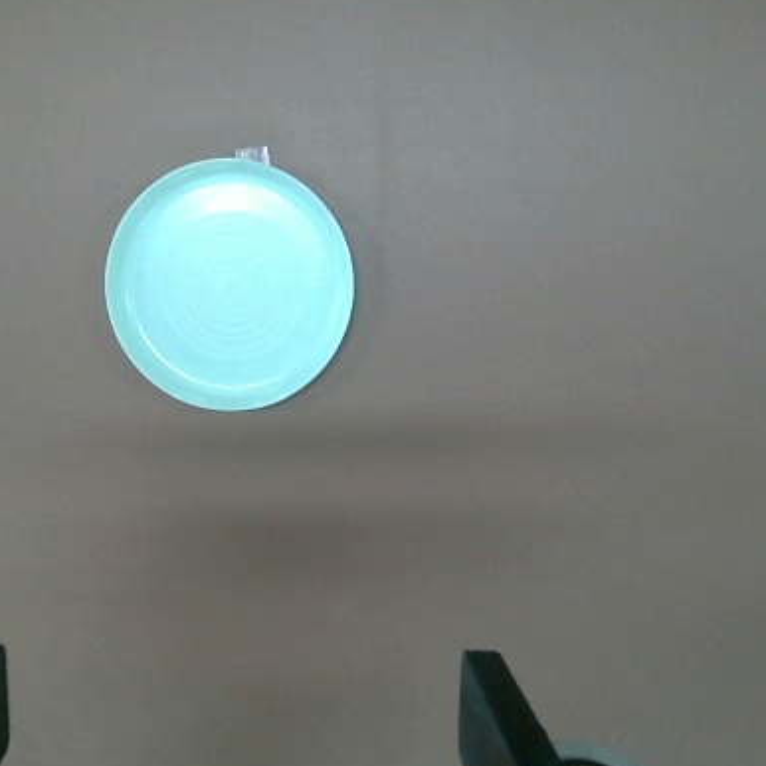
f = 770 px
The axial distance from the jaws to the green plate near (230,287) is 42.8 cm.
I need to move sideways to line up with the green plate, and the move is 3.2 cm to the left.
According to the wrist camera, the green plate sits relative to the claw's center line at 9.2 cm up.
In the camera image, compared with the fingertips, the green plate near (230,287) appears higher.
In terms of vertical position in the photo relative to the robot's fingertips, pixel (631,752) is further down.
